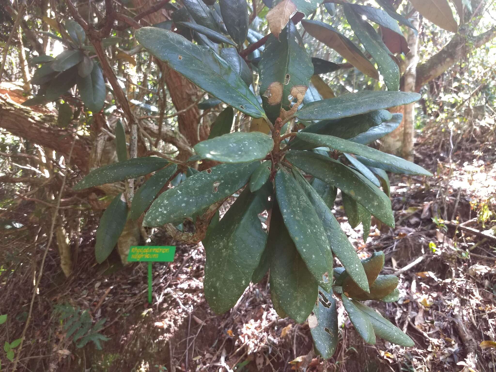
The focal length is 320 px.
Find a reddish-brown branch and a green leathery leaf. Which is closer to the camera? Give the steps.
Reddish-brown branch: at (265, 38), depth ~ 44.6 cm
Green leathery leaf: at (361, 151), depth ~ 27.0 cm
Compare the depths: 27.0 < 44.6
Answer: green leathery leaf
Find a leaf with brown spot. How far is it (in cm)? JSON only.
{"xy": [284, 73], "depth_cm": 34.3}
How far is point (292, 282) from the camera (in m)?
0.322
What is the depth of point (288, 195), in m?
0.312
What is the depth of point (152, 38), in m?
0.309
